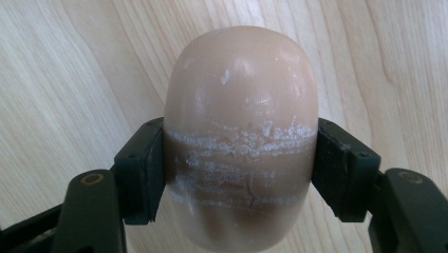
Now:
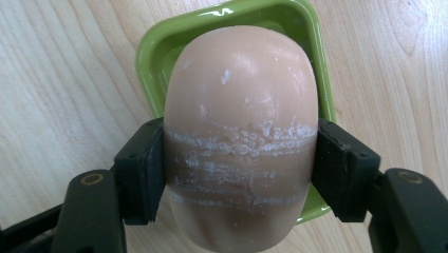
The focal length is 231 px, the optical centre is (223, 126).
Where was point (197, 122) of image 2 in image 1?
moved
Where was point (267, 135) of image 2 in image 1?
moved
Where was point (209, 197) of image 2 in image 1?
moved
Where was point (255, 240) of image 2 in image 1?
moved
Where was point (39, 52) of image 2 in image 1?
[311, 230]
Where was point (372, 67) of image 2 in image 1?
out of view
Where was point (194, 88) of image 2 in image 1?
moved
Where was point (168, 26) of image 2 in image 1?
out of view
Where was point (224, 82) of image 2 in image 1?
moved
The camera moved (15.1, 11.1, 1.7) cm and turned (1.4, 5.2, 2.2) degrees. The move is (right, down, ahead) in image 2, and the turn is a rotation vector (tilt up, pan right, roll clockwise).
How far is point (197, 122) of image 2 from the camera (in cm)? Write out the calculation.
Match in image 1: it moved, so can't triangulate
Estimated depth ≈ 7.5 cm
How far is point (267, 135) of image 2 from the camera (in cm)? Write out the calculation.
Match in image 1: it moved, so can't triangulate
Estimated depth ≈ 7.4 cm
